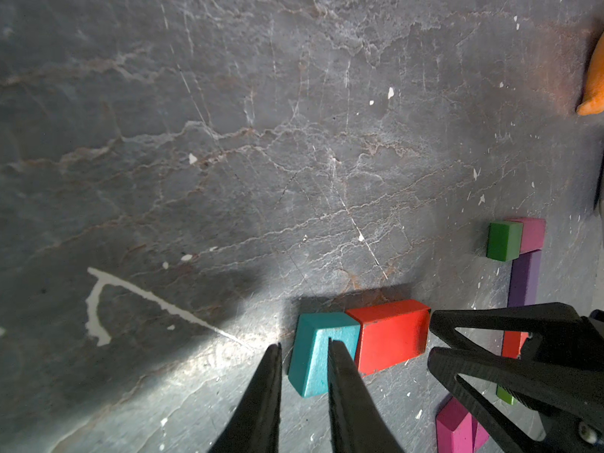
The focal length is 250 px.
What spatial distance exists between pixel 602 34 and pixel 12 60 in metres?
0.546

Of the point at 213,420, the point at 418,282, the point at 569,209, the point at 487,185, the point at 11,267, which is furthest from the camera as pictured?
the point at 569,209

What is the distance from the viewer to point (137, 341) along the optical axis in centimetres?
9.2

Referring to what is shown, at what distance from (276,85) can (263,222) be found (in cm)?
5.4

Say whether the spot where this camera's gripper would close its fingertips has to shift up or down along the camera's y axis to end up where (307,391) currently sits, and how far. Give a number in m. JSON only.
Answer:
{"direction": "down", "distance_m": 0.024}

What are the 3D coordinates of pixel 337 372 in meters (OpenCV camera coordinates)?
(0.011, 0.041, 0.077)

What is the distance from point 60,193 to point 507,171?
0.305 m

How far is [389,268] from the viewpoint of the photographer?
15.9 cm

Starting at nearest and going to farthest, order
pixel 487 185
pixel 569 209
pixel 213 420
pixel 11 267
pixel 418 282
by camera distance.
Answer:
1. pixel 11 267
2. pixel 213 420
3. pixel 418 282
4. pixel 487 185
5. pixel 569 209

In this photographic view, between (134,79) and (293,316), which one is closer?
(134,79)

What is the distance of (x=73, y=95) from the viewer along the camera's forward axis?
7.4 centimetres

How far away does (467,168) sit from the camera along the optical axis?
0.191m

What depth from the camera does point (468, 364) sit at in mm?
137

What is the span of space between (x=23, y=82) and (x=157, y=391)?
0.101m

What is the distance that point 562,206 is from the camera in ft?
1.070

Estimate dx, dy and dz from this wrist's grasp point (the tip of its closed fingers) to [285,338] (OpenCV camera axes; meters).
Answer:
(-0.009, 0.004, 0.028)

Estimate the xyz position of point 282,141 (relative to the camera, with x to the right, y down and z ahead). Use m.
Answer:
(-0.008, -0.035, 0.110)

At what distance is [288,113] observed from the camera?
0.359ft

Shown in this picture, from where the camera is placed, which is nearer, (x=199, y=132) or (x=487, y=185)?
(x=199, y=132)

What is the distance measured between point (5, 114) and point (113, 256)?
0.044 meters

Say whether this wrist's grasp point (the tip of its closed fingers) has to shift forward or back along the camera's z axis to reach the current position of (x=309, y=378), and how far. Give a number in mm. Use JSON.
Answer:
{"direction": "forward", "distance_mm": 21}

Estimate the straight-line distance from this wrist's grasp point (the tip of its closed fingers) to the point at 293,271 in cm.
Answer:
3.7

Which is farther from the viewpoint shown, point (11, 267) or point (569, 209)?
point (569, 209)

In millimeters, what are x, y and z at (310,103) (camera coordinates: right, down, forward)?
(4, -53, 114)

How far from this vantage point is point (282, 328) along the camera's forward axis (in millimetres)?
123

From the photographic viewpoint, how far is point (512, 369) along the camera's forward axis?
124mm

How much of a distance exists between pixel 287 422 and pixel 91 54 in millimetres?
163
